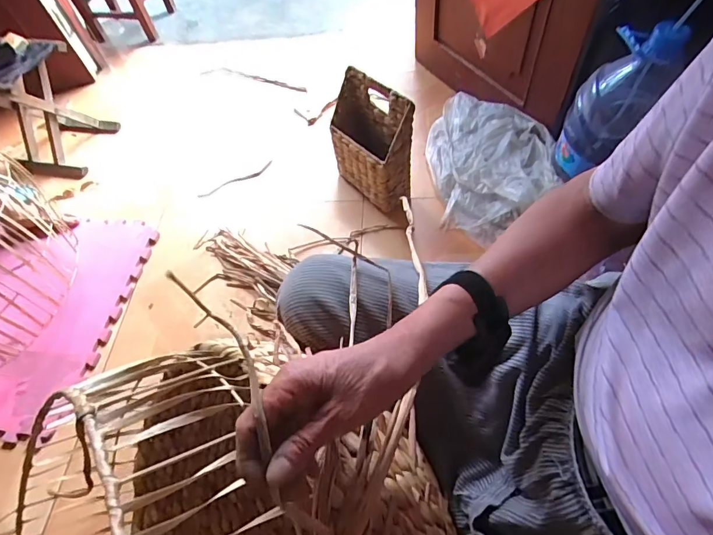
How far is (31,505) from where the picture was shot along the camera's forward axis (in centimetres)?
57.0

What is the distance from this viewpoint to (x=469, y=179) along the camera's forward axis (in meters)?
1.148

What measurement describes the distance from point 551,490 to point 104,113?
6.224 ft

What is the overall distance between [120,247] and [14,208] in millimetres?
256

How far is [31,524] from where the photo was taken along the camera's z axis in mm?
575

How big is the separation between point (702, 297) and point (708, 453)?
0.306ft

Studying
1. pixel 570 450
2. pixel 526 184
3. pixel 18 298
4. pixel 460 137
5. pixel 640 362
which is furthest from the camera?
pixel 460 137

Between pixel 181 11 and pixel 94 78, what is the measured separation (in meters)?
0.510

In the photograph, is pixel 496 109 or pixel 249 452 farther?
pixel 496 109

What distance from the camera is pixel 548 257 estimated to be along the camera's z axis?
38.6 cm

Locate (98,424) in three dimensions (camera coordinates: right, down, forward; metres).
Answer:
(-0.213, 0.130, 0.354)

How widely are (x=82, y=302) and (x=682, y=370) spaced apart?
120.5cm

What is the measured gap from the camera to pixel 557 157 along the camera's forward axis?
1.050m

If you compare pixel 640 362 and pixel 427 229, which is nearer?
pixel 640 362

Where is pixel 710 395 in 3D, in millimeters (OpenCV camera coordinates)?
(219, 79, 260)

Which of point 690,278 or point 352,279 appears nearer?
point 690,278

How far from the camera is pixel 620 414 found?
304 mm

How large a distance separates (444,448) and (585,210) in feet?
1.044

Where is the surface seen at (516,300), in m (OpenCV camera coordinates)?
(0.145, 0.030, 0.383)

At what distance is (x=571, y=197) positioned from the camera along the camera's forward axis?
39.5cm

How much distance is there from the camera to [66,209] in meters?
1.341

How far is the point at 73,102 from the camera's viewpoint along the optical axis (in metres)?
1.599

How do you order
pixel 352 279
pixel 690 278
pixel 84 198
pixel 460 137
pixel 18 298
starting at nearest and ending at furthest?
1. pixel 690 278
2. pixel 352 279
3. pixel 18 298
4. pixel 460 137
5. pixel 84 198
